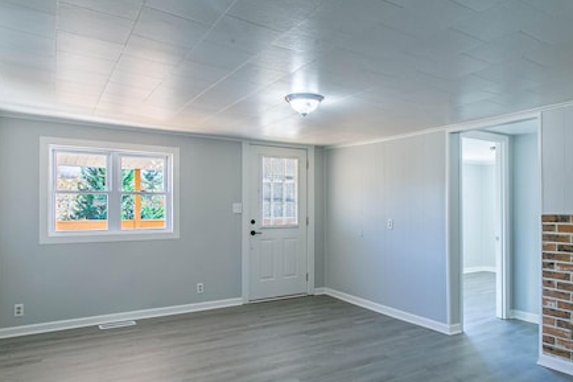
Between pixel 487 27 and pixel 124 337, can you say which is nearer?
pixel 487 27

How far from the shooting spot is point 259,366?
3412 millimetres

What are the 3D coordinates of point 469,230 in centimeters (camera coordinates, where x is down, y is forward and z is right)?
(82, 823, 378)

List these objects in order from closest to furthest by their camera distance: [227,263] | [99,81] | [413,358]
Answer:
[99,81], [413,358], [227,263]

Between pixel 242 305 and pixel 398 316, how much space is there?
2.04 meters

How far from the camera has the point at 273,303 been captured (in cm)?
562

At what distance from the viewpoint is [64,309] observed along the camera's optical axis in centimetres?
447

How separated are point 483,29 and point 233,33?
1.26m

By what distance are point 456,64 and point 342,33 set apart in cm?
86

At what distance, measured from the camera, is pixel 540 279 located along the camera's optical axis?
358 cm

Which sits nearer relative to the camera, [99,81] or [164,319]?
[99,81]

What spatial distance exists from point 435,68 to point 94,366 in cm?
354

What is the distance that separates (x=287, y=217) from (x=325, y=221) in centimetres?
66

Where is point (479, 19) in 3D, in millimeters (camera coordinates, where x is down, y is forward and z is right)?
(-801, 1905, 909)

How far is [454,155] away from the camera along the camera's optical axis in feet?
14.5

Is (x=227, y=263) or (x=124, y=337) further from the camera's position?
(x=227, y=263)

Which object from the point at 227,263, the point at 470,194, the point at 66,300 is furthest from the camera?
the point at 470,194

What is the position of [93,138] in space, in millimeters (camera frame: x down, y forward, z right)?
(-588, 4691, -2174)

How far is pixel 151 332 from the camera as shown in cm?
434

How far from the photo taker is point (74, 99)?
142 inches

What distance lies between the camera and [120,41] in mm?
2266

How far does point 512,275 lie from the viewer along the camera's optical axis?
195 inches

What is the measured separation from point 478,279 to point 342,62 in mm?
6189
